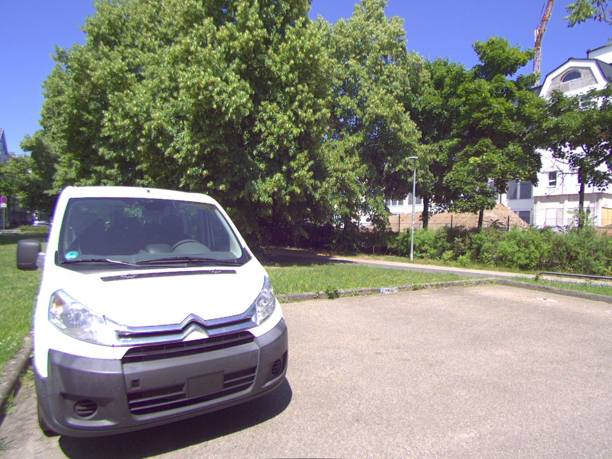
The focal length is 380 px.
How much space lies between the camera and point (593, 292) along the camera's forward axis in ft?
28.4

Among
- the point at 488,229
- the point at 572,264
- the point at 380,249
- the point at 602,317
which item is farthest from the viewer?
the point at 380,249

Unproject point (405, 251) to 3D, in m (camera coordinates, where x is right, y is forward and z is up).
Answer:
(5.00, 18.83, -1.08)

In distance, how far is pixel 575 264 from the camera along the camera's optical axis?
1334cm

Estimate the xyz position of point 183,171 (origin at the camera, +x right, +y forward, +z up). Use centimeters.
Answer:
(-418, 1291, 189)

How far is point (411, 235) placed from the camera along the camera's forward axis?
18.5m

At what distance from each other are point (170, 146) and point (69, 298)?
10658mm

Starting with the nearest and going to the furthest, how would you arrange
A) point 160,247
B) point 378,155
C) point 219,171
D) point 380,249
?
point 160,247, point 219,171, point 380,249, point 378,155

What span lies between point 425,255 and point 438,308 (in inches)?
442

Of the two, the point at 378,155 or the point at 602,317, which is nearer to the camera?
the point at 602,317

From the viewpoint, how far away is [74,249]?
4054 mm

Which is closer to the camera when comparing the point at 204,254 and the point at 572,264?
the point at 204,254

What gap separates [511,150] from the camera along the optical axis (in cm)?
1605

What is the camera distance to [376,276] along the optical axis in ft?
35.3

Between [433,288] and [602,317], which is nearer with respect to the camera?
[602,317]

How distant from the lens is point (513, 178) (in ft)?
50.3

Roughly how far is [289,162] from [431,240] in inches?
362

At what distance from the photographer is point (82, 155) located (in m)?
19.3

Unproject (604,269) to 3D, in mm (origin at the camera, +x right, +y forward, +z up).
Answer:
(10226, 12848, -1328)

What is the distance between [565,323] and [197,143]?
10.2 m

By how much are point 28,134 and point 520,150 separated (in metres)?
37.6

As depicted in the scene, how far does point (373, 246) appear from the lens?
21.0 metres

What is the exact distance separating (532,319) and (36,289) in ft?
23.9
